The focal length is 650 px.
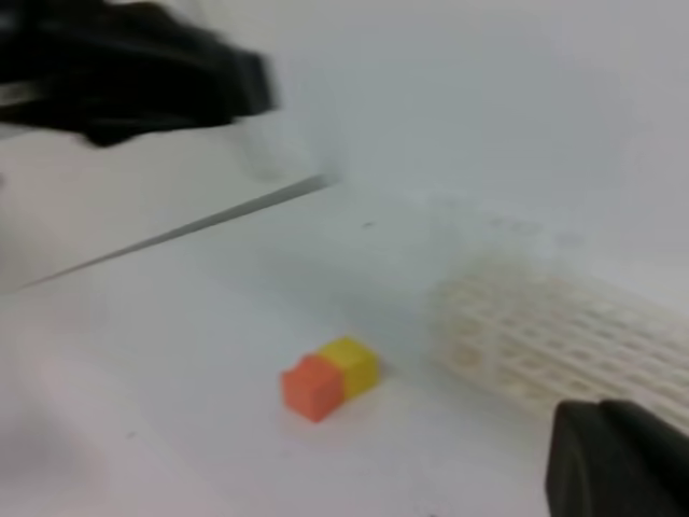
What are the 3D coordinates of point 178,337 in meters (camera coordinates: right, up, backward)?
(-0.144, -0.056, -0.611)

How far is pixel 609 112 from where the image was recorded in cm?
57.9

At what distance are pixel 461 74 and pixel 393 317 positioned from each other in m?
0.277

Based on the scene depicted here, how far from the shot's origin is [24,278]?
744mm

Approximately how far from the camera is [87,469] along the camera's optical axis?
0.471 meters

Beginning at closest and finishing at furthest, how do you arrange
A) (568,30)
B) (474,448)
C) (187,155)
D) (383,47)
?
(474,448)
(568,30)
(383,47)
(187,155)

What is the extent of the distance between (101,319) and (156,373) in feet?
0.386

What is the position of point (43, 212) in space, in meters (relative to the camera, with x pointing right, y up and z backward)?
(-0.392, 0.088, -0.895)

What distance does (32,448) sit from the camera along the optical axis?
0.492 metres

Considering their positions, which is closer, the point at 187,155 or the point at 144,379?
the point at 144,379

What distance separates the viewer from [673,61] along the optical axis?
0.514m

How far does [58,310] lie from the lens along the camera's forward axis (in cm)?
66.2

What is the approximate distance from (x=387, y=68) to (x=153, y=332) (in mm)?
412

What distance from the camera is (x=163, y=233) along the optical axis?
32.77 inches

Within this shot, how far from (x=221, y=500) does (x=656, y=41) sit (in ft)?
1.563

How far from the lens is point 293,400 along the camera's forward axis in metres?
0.508

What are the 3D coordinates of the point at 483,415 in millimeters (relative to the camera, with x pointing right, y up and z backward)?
(114, -104, -497)

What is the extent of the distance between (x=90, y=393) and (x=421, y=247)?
0.380 meters

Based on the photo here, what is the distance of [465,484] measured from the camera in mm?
440

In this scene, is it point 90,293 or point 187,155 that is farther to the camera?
point 187,155

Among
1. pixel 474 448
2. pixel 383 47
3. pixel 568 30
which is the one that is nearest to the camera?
pixel 474 448

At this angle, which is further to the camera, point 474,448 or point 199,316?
point 199,316

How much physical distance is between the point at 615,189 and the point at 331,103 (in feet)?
1.383
